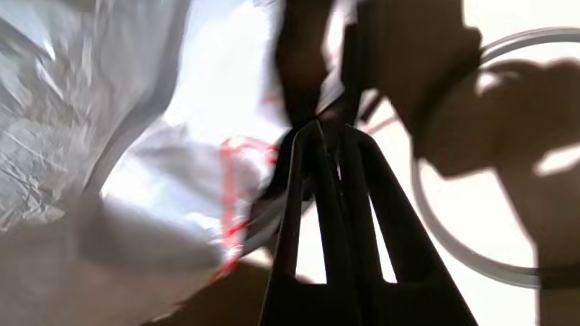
How far apart are the point at column 487, row 85 and the point at column 430, row 82 in real space, point to point? Answer in millimetres. No need to be exact. Just the number. 52
Out of the point at column 439, row 181 and the point at column 519, row 9, which one is the farther away? point at column 439, row 181
How far away does the point at column 463, row 179 sit from the point where this was shot? Answer in millimetres. No need to be exact. Just the number. 466
How far do you reckon the point at column 406, row 98 is from the point at column 519, row 9? Answer in millimetres. No need to be exact. Just the number. 127
How far away does the point at column 487, row 85 sit from the point where this was shot? Answer in millimetres. No need to be exact. Just the number. 434
